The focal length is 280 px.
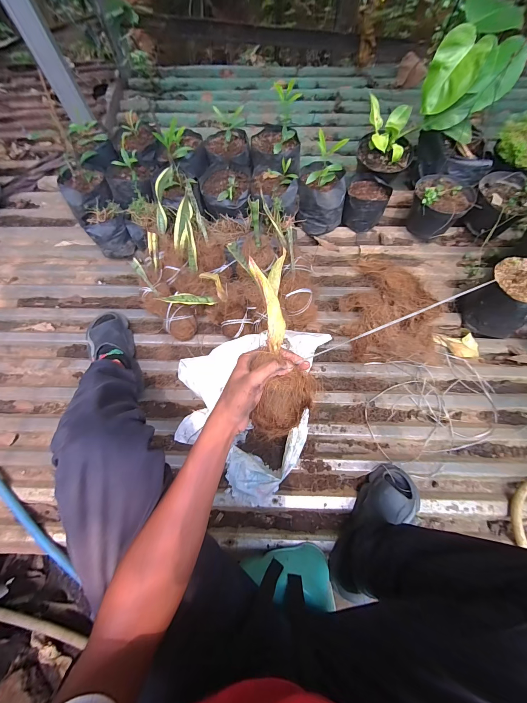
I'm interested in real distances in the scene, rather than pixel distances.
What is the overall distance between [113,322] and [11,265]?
473mm

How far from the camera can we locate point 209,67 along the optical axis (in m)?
1.264

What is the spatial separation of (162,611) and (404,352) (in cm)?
70.6

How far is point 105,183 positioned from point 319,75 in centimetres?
106.5

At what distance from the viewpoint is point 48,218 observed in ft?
3.360

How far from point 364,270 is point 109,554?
881 mm

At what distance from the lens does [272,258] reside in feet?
2.597

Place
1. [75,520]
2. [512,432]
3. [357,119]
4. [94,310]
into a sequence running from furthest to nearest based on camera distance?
[357,119], [94,310], [512,432], [75,520]

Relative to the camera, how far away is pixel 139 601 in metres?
0.282

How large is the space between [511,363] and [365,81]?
1289 millimetres

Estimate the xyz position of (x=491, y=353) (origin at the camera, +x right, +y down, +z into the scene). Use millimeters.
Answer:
(642, 6, 801)

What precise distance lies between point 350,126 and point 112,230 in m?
0.988

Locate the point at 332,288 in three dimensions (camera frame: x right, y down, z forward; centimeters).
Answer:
(21.0, -19.0, 86.2)

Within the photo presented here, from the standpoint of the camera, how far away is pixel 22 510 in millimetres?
656

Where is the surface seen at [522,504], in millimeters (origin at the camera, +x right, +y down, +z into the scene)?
(579, 343, 637)

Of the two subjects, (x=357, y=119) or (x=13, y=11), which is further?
(x=357, y=119)

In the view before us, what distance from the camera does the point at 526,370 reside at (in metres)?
0.770

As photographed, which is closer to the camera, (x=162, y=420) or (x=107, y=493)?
(x=107, y=493)

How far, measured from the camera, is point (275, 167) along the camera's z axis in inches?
34.67

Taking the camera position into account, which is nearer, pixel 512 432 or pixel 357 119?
pixel 512 432

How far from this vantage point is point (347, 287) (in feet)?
2.788

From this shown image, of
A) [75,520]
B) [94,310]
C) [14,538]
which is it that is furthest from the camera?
[94,310]

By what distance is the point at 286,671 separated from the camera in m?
0.366
